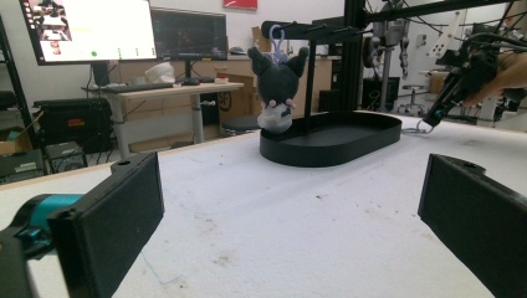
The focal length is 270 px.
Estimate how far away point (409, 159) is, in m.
0.392
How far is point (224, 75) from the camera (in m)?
2.324
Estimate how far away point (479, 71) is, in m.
0.426
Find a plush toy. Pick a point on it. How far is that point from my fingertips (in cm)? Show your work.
Where the fingertips would meet: at (286, 166), depth ≈ 11.4 cm
Plush toy: at (279, 71), depth ≈ 40.1 cm
Ahead = object depth - fingertip depth = 40.1 - 11.4 = 28.7 cm
Right of the fingertips ≈ 1.3 cm
Down from the fingertips ≈ -12.3 cm
Distance = sqrt(ahead^2 + right^2 + down^2) = sqrt(28.7^2 + 1.3^2 + (-12.3)^2) = 31.3 cm
